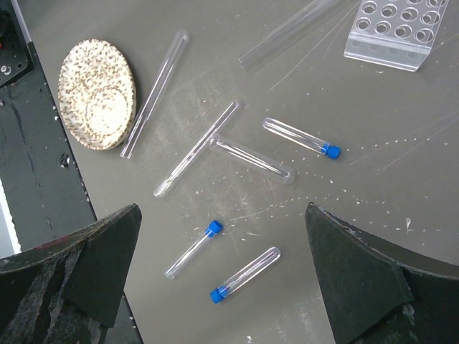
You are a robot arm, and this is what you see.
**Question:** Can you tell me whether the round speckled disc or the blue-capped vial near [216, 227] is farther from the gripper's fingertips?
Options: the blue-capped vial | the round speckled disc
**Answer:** the round speckled disc

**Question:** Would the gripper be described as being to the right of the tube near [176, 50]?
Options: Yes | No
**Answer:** Yes

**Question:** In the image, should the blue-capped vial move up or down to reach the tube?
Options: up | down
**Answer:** up

